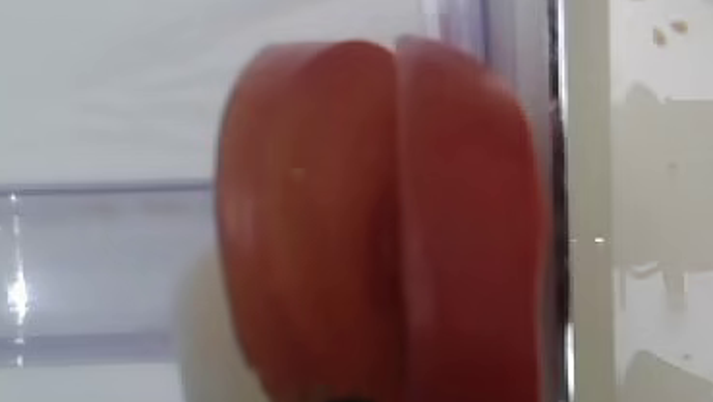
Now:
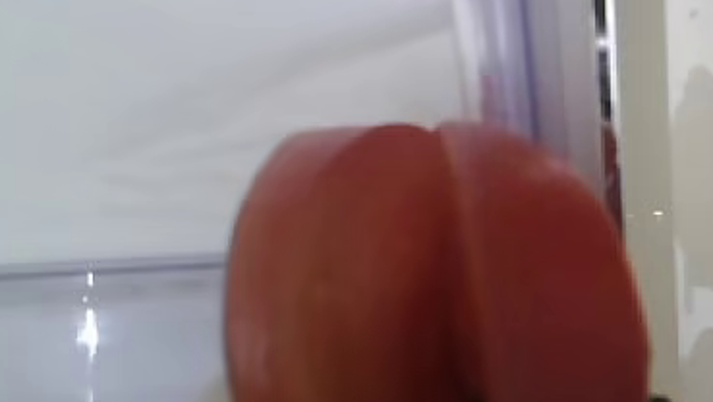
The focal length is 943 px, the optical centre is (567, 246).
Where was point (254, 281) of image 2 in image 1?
[242, 147]
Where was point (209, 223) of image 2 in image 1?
[185, 149]
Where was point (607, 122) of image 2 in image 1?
[555, 66]
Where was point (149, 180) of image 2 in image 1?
[127, 106]
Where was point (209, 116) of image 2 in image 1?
[187, 48]
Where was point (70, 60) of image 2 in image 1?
out of view
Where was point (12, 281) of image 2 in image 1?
out of view
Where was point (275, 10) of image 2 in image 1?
out of view
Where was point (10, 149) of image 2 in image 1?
out of view
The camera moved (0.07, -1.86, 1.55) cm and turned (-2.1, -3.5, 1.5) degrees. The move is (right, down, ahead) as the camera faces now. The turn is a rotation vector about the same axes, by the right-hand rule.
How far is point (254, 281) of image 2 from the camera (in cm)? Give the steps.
Same point in image 1: (242, 147)
Lens distortion: small
With the camera's turn undone = (242, 147) rotated by (2.1, 3.5, -1.5) degrees = (301, 122)
Parallax in y = 122 - 281 = -159 px
Pixels from centre = 122 - 246 = -124 px
Depth = (focal length * move down - pixels from centre * move ahead) / parallax = (943 * (-1.86) - (-124) * 1.55) / (-159) = (-1753.98 - (-192.2)) / (-159) = -1561.78 / (-159) = 9.8 cm
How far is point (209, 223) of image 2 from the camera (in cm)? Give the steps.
Same point in image 1: (185, 149)
Lens distortion: small
With the camera's turn undone = (185, 149) rotated by (2.1, 3.5, -1.5) degrees = (246, 126)
Parallax in y = 126 - 223 = -97 px
Pixels from centre = 126 - 246 = -120 px
Depth = (focal length * move down - pixels from centre * move ahead) / parallax = (943 * (-1.86) - (-120) * 1.55) / (-97) = (-1753.98 - (-186)) / (-97) = -1567.98 / (-97) = 16.2 cm
